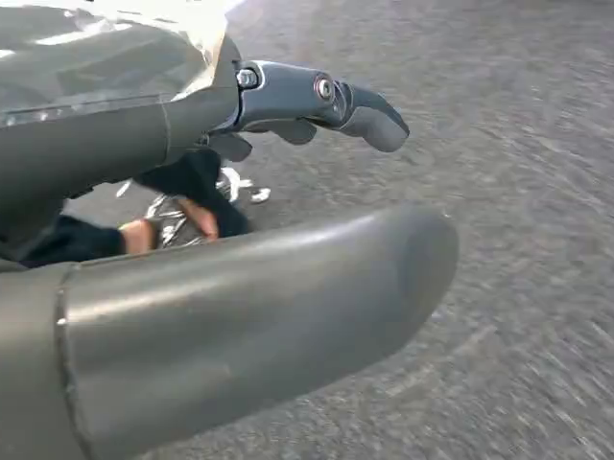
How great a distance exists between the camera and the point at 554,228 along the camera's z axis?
0.604 metres

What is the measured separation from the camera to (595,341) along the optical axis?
50.6 centimetres

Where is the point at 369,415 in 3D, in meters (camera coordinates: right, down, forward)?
(0.089, 0.263, 0.577)

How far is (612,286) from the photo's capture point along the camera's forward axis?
530 millimetres

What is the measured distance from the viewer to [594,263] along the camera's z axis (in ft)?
1.823

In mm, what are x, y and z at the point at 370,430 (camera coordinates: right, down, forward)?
(88, 279, 564)

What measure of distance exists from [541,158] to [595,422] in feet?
1.323

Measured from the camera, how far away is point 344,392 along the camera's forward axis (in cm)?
61.4

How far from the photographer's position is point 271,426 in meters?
0.630

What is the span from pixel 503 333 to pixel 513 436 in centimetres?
13.1

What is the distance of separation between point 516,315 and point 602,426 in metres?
0.155

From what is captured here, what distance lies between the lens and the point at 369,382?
0.605 meters

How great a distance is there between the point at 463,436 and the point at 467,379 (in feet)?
0.236

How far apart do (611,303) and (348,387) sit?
37.1cm

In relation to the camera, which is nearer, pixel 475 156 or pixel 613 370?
pixel 613 370

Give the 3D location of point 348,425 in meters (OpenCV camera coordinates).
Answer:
(0.059, 0.278, 0.581)

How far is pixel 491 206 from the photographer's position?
0.669 meters

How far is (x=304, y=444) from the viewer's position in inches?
23.29

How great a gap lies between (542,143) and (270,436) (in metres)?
0.651
